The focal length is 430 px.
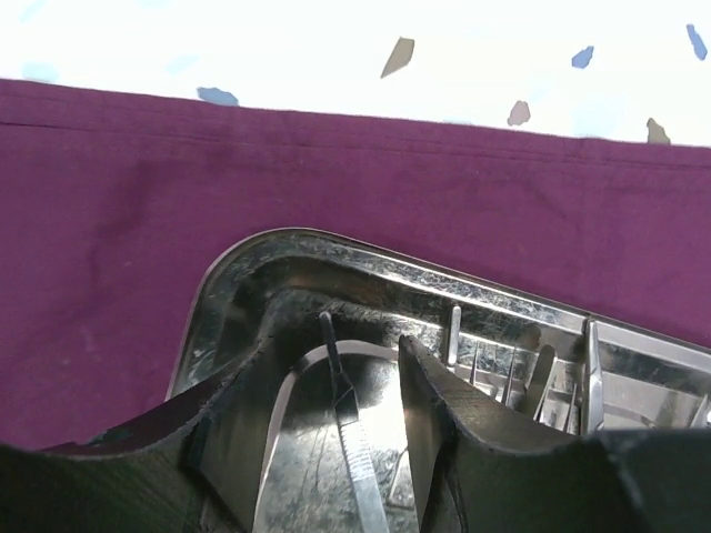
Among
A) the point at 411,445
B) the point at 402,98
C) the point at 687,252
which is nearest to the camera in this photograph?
the point at 411,445

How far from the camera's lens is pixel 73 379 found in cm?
14.1

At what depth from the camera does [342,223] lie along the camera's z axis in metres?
0.152

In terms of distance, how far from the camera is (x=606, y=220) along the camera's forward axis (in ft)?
0.553

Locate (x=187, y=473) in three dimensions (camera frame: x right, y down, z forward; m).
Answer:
(-0.027, 0.032, 0.067)

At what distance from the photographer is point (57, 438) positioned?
0.142 m

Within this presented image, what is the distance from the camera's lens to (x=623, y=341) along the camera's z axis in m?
0.173

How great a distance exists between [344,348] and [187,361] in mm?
54

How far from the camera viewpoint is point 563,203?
165 mm

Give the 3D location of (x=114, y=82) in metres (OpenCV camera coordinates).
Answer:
(-0.079, -0.060, 0.137)

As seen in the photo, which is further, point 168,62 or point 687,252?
point 687,252

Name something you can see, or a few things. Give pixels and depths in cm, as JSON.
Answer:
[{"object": "slim tweezer-like instrument", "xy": [358, 450], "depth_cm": 16.0}, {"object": "tray floor", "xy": [233, 289], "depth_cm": 14.7}]

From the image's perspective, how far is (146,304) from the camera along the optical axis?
0.143 m

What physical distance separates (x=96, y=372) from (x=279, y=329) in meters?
0.062

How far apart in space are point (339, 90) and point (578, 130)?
3.66 inches

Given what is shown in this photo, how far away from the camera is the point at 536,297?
0.545 ft

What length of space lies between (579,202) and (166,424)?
158 millimetres

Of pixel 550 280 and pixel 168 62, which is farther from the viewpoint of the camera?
pixel 550 280
